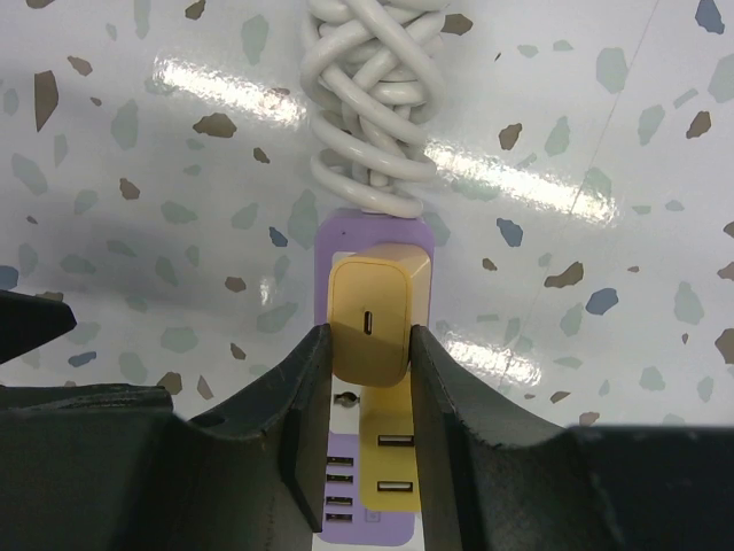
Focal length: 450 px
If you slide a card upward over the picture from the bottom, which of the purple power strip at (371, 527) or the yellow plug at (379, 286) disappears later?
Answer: the yellow plug
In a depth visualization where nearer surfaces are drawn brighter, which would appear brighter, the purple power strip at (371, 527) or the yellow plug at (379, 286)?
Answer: the yellow plug
